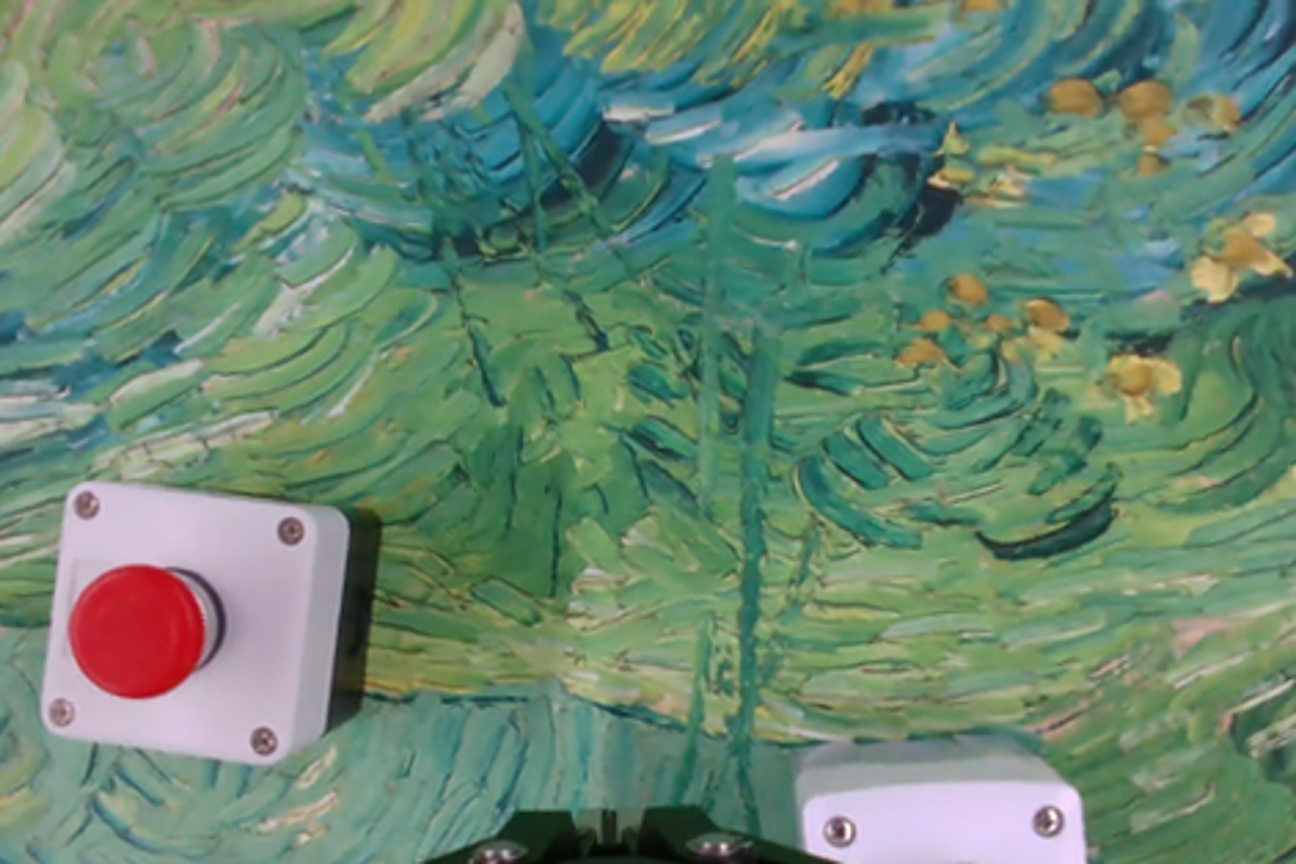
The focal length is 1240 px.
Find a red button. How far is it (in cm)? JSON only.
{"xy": [144, 628], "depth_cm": 32.4}
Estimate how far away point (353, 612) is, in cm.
39.2
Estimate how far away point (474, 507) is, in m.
0.410
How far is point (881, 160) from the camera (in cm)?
39.6
